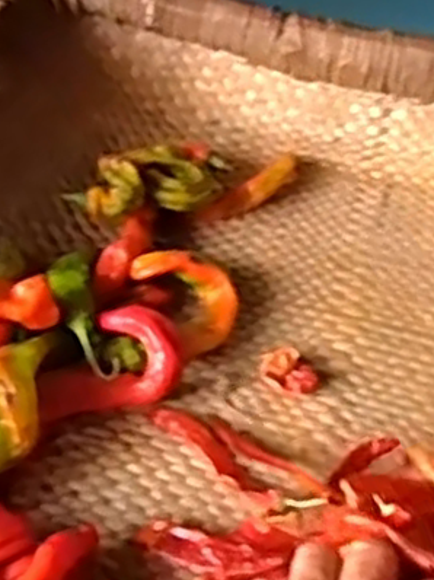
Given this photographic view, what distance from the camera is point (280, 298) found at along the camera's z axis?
2.102ft

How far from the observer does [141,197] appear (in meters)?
0.646

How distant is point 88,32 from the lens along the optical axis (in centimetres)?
73.0

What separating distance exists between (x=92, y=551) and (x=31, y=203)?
0.262 metres

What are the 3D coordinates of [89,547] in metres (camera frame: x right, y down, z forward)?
(-0.063, 0.126, 0.474)

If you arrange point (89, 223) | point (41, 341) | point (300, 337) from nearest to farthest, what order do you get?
point (41, 341)
point (300, 337)
point (89, 223)

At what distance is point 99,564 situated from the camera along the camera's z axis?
49.6 centimetres

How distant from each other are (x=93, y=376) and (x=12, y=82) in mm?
231

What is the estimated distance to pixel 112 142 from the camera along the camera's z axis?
2.384 feet

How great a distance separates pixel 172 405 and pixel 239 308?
0.318ft

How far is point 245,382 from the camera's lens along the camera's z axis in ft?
1.905

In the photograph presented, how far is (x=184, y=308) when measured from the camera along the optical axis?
0.635 meters

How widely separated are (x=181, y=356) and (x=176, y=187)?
14.2cm

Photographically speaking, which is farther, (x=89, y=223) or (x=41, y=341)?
(x=89, y=223)

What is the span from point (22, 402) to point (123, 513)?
81mm

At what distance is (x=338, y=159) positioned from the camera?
2.493ft

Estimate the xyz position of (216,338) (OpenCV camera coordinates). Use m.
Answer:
(-0.001, 0.030, 0.589)

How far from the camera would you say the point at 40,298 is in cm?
54.2

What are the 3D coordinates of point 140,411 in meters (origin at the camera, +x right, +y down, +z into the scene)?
(-0.045, 0.070, 0.560)

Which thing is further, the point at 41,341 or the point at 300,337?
the point at 300,337

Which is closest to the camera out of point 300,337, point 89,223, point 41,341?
point 41,341

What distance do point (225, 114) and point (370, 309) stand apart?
216 millimetres

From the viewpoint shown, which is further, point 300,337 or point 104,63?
point 104,63
